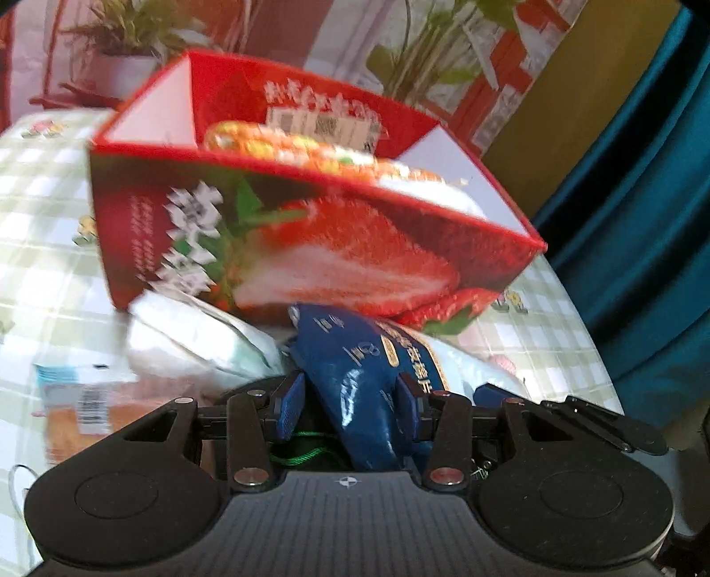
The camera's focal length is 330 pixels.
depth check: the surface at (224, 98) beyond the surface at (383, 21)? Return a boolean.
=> false
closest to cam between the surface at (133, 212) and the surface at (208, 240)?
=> surface at (133, 212)
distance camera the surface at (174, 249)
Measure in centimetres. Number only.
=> 16.1
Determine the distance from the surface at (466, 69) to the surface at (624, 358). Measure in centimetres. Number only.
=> 58.4
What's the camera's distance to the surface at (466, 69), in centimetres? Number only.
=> 46.1
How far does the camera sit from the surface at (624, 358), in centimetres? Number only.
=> 42.0
